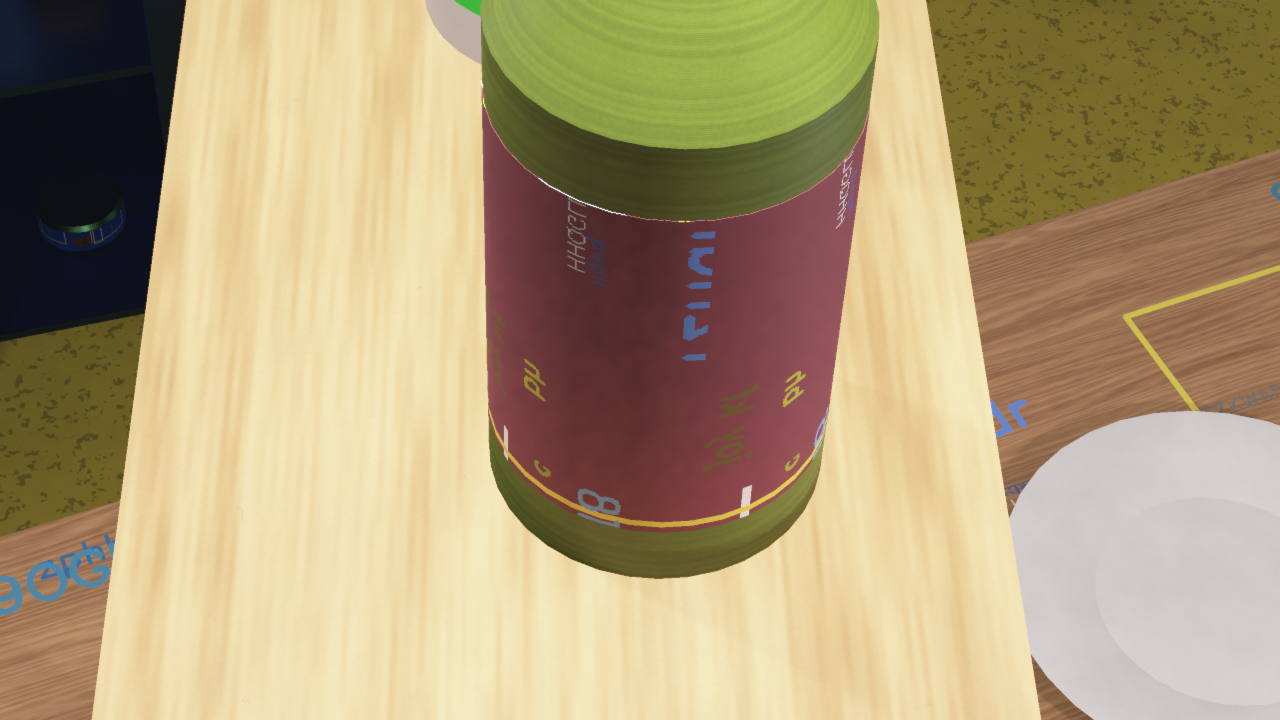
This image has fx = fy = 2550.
If I'm looking through this camera, how far away is the spot at pixel [923, 286]? -> 21.9 in
Not the pixel distance, the real one: how far is the spot at pixel [1031, 527] from the spot at pixel [1159, 579]? -> 2.4 in
what depth is the spot at pixel [1031, 527] at -> 44.9 in
i need the depth for the spot at pixel [1029, 604] -> 43.8 in
